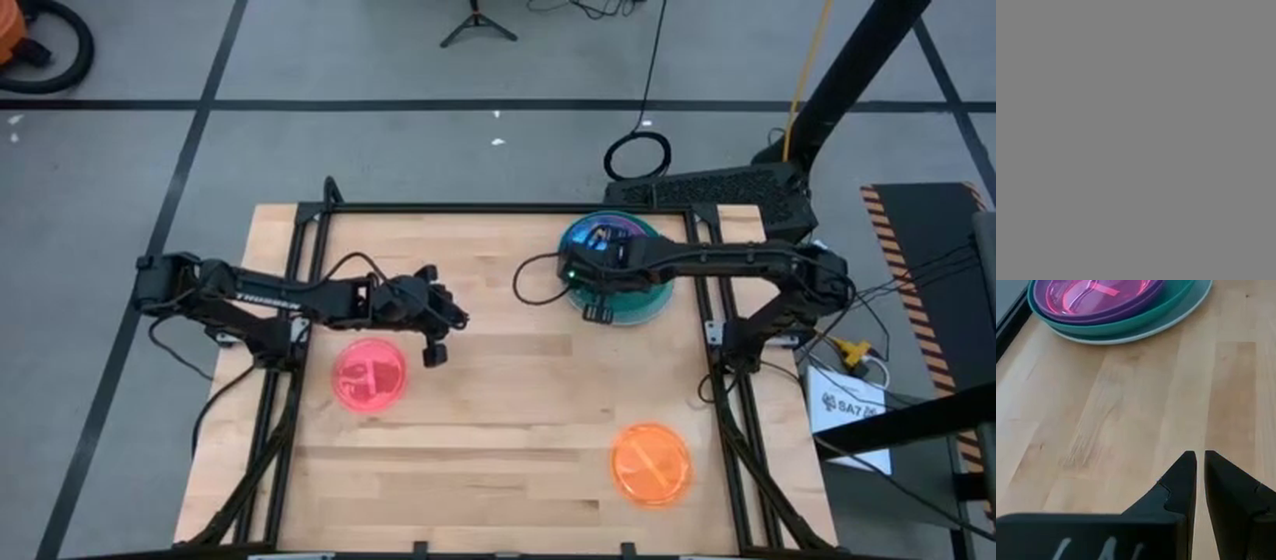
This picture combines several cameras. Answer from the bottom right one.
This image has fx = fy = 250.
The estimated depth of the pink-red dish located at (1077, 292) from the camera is 0.381 metres.
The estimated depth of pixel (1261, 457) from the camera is 0.217 metres.
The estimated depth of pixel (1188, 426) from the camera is 0.254 metres.
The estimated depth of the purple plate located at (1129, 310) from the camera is 0.312 metres.
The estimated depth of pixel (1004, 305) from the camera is 2.370 metres.
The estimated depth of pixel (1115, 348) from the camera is 0.343 metres.
